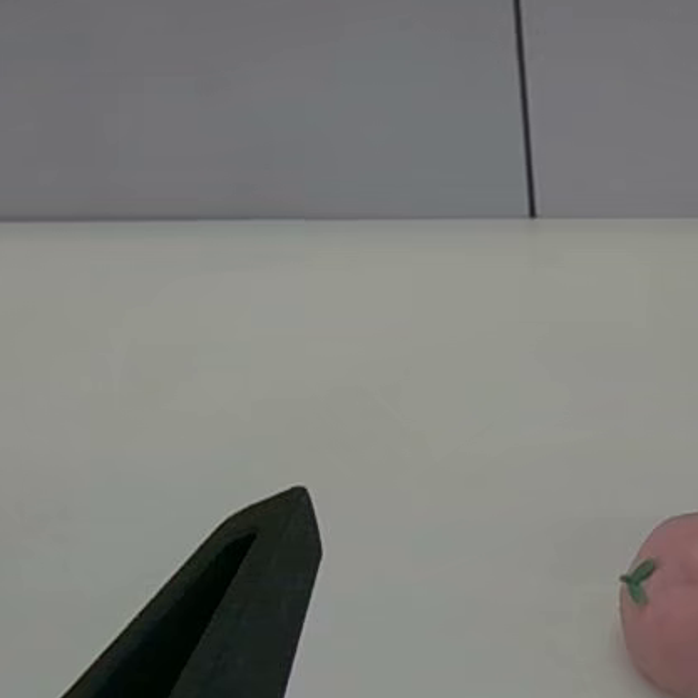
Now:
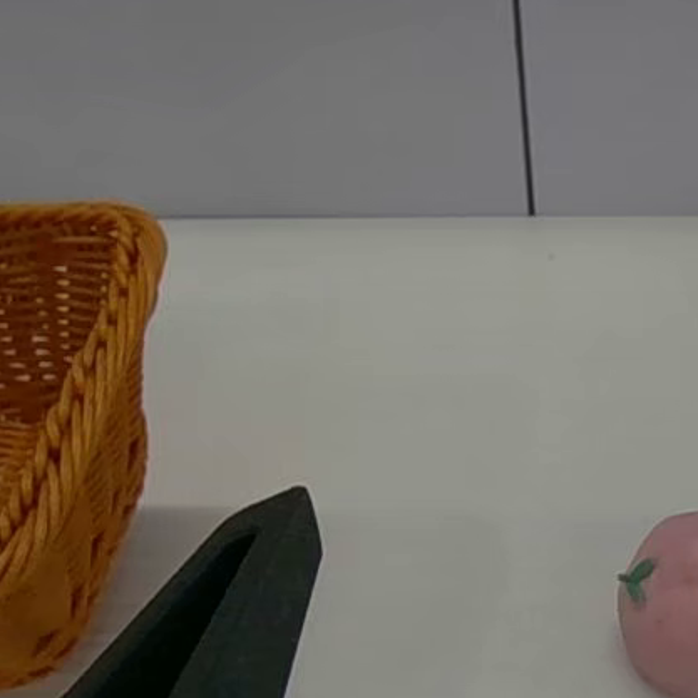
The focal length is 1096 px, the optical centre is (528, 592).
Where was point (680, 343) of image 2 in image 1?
[680, 344]
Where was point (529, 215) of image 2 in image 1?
[529, 216]
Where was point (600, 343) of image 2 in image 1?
[599, 344]
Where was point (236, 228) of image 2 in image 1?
[236, 228]
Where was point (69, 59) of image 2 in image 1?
[69, 59]
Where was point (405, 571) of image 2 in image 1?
[405, 571]
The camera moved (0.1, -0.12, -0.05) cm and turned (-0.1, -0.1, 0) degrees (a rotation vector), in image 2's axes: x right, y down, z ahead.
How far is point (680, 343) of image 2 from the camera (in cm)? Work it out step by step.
Same point in image 1: (680, 344)
Lens distortion: small
With the camera's turn undone = (680, 344) rotated by (0.1, 0.1, 0) degrees = (682, 342)
Parallax in x = 682 − 680 = 2 px, too small to triangulate
Depth ≈ 67.9 cm
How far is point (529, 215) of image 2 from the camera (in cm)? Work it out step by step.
Same point in image 1: (529, 216)
Lens distortion: too large to triangulate
Depth ≈ 81.9 cm
